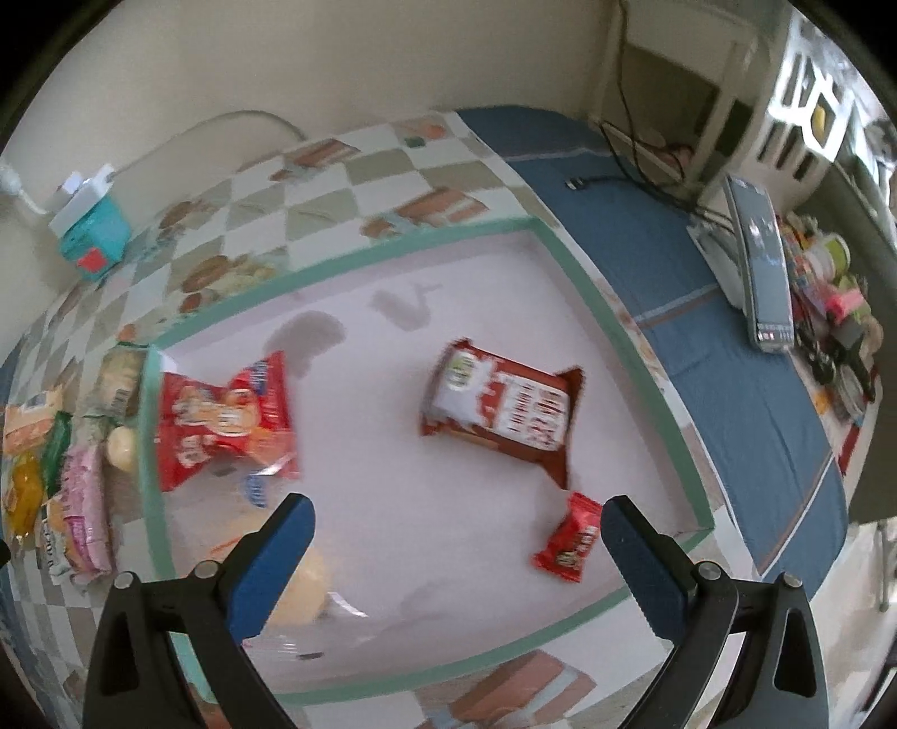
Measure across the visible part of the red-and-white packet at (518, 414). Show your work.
Actual size ≈ 7.4 cm
Edge pixels: (425, 391), (570, 428)
Size in the image = sqrt((570 - 425)^2 + (428 - 391)^2) = 150 px
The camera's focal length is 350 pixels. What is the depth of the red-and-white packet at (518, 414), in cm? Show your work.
Distance = focal length * actual size / size in the image = 350 * 7.4 / 150 = 17.3 cm
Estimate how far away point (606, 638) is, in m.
0.141
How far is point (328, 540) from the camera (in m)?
0.161
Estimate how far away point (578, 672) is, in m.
0.133
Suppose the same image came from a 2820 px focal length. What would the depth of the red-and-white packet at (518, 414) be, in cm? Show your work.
Distance = focal length * actual size / size in the image = 2820 * 7.4 / 150 = 139.1 cm
